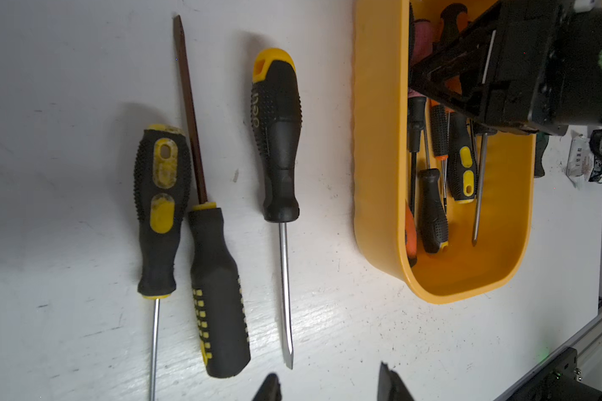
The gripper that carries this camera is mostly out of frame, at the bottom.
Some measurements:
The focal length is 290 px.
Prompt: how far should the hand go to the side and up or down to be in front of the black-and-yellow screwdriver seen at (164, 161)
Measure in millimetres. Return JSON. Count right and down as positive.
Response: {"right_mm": -80, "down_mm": -51}

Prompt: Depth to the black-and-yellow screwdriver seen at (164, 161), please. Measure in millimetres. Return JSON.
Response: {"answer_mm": 138}

